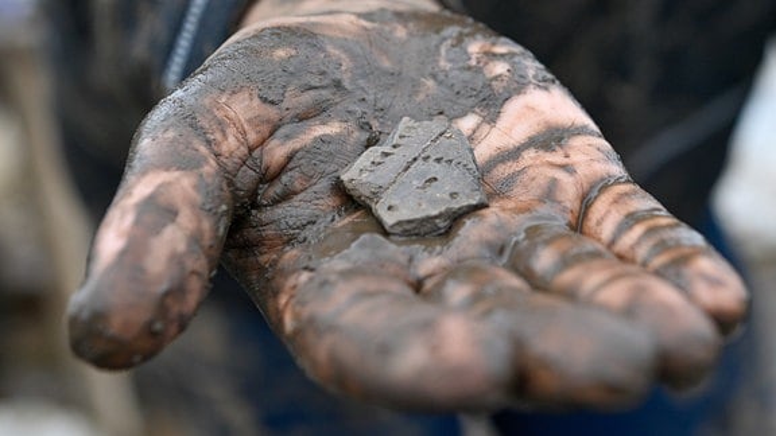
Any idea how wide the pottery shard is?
approx. 0.033 m
